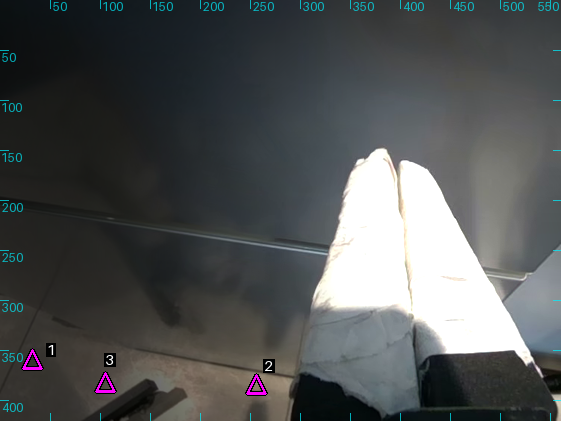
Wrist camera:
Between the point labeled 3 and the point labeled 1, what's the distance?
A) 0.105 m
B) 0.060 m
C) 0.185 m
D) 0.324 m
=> C
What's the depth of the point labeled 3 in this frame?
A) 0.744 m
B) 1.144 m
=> B
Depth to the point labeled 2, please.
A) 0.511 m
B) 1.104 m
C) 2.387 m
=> B
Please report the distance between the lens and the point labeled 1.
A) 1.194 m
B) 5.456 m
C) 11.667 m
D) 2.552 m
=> A
